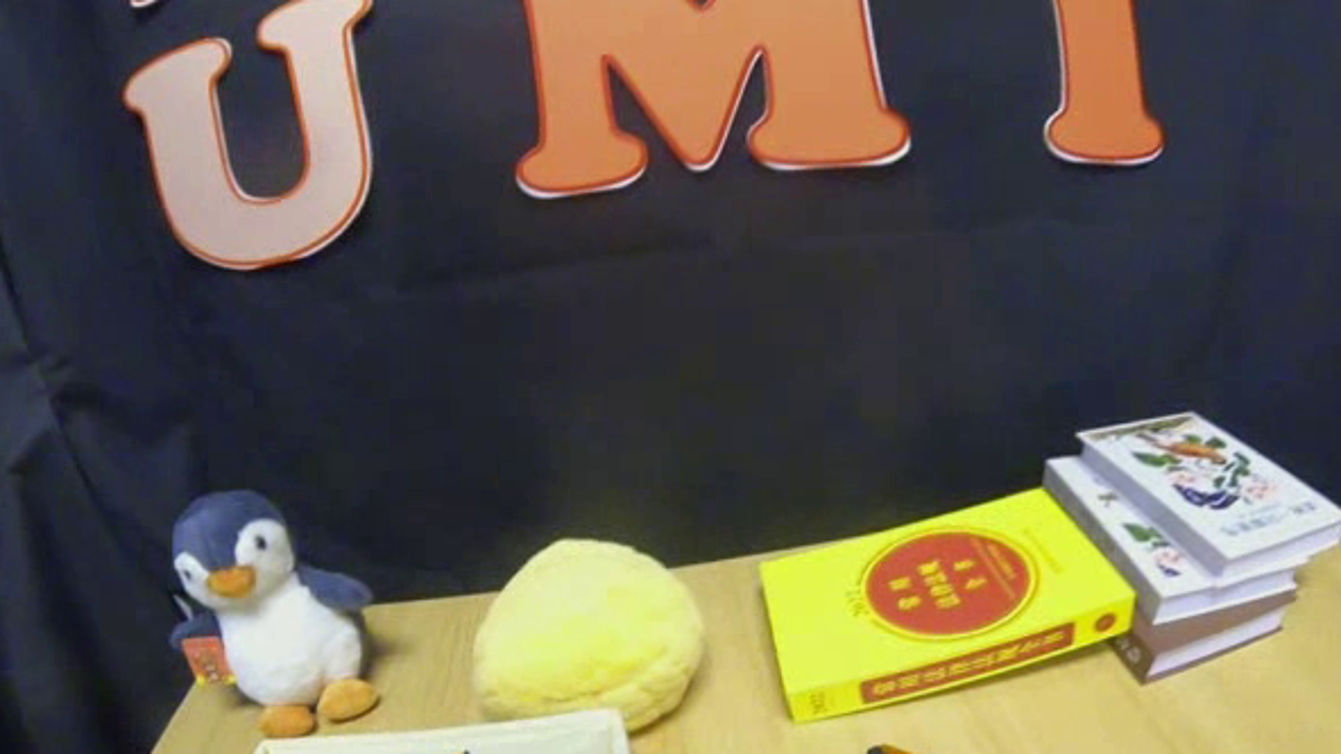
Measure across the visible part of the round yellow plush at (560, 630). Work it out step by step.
Actual size ≈ 14.8 cm
Opposite edges: (482, 625), (703, 640)
Size in pixels = √((703 - 482)² + (640 - 625)²) = 222 px
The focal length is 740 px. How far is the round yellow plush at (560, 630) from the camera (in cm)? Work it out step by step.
Distance from the camera = focal length × actual size / size in pixels = 740 × 14.8 / 222 = 49.3 cm
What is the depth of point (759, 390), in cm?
69.1
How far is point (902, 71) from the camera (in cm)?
55.3
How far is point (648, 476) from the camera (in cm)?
73.3
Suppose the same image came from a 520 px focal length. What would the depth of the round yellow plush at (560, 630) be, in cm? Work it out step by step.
Distance from the camera = focal length × actual size / size in pixels = 520 × 14.8 / 222 = 34.7 cm
